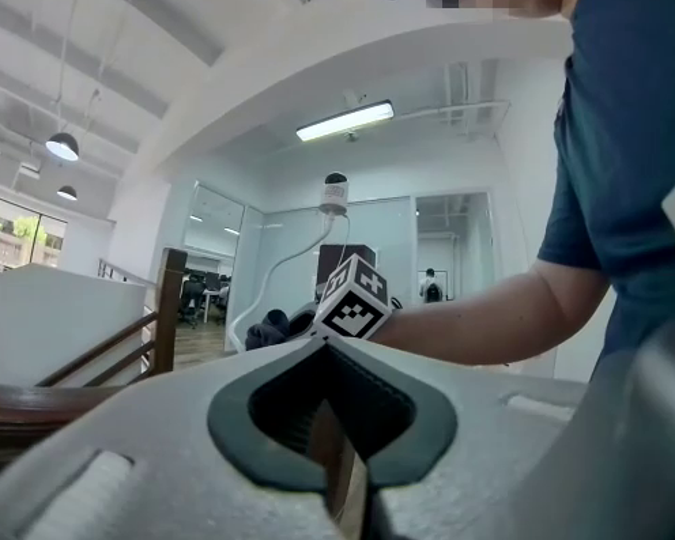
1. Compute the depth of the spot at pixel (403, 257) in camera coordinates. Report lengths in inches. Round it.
93 in
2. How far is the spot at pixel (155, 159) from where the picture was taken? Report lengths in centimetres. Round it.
164 cm
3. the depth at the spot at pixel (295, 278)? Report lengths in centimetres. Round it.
299 cm
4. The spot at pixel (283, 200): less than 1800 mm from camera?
no
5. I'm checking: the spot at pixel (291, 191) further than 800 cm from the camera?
no
